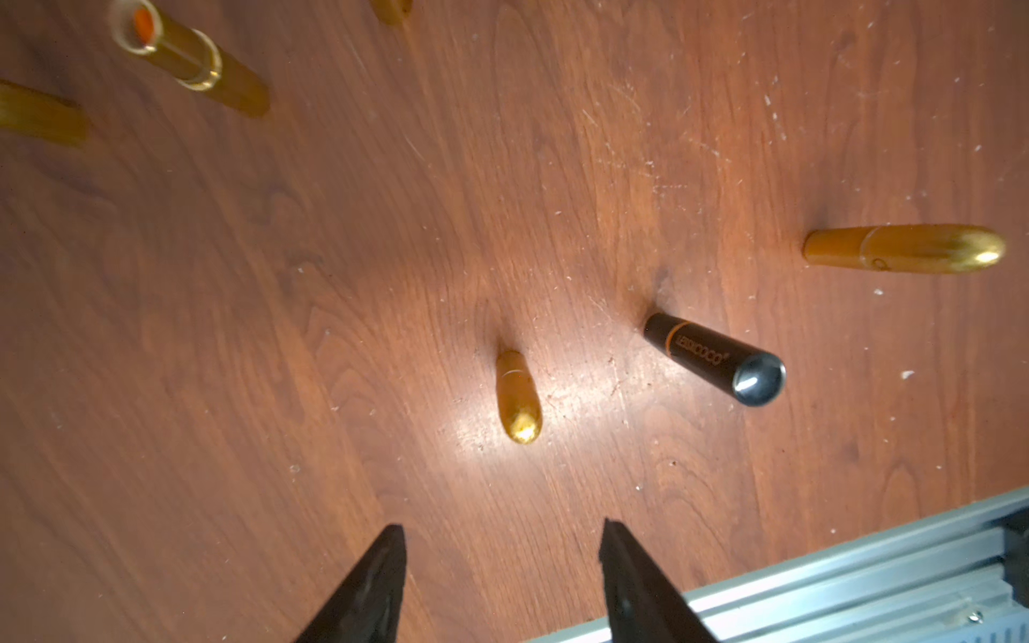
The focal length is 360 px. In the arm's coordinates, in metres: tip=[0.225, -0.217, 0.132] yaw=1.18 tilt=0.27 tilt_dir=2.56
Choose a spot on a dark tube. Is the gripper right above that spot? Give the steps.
Dark tube: at (737, 367)
Where the gripper would land: (500, 433)
Error right in the image: about 0.089 m
Error up in the image: about 0.028 m
Image right, in the arm's axes = (cos(yaw), sin(yaw)) = (cos(1.18), sin(1.18)) = (0.381, 0.925)
Image up, in the arm's axes = (-sin(yaw), cos(yaw)) = (-0.925, 0.381)
Move = error right * image right + error up * image up = 0.089 * (0.381, 0.925) + 0.028 * (-0.925, 0.381) = (0.008, 0.093) m
Goal = tip + move = (0.225, -0.217) + (0.008, 0.093) = (0.233, -0.124) m
Length of the move = sqrt(0.008^2 + 0.093^2) = 0.093 m
Lined up (within 0.02 m)? 0.093 >= 0.02, so no
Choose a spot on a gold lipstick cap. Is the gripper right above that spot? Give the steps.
Gold lipstick cap: at (863, 251)
Where the gripper would land: (500, 433)
Error right in the image: about 0.174 m
Error up in the image: about 0.067 m
Image right, in the arm's axes = (cos(yaw), sin(yaw)) = (cos(1.18), sin(1.18)) = (0.381, 0.925)
Image up, in the arm's axes = (-sin(yaw), cos(yaw)) = (-0.925, 0.381)
Move = error right * image right + error up * image up = 0.174 * (0.381, 0.925) + 0.067 * (-0.925, 0.381) = (0.004, 0.186) m
Goal = tip + move = (0.225, -0.217) + (0.004, 0.186) = (0.229, -0.031) m
Length of the move = sqrt(0.004^2 + 0.186^2) = 0.186 m
Lined up (within 0.02 m)? 0.186 >= 0.02, so no
